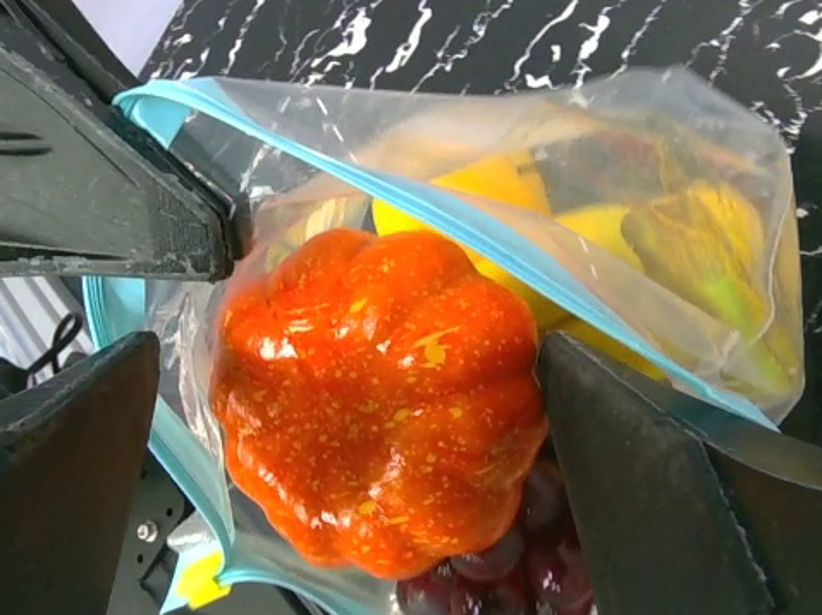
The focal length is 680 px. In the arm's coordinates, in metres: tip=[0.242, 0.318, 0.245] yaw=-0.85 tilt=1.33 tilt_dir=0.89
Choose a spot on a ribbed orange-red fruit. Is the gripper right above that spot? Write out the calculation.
Ribbed orange-red fruit: pixel (375, 392)
Spot straight below the gripper: (347, 349)
Gap right in the image ~ 0.016 m
Gap up in the image ~ -0.014 m
Image right, in the arm's axes = (cos(yaw), sin(yaw)) = (cos(-0.85), sin(-0.85)) = (0.660, -0.751)
Image up, in the arm's axes = (-sin(yaw), cos(yaw)) = (0.751, 0.660)
Move = gap right * image right + gap up * image up = 0.016 * (0.660, -0.751) + (-0.014) * (0.751, 0.660) = (0.000, -0.021) m
New position = tip + move = (0.242, 0.318) + (0.000, -0.021) = (0.242, 0.297) m
Distance to move = sqrt(0.000**2 + (-0.021)**2) = 0.021 m
Lined up (within 0.02 m)? 0.021 >= 0.02, so no
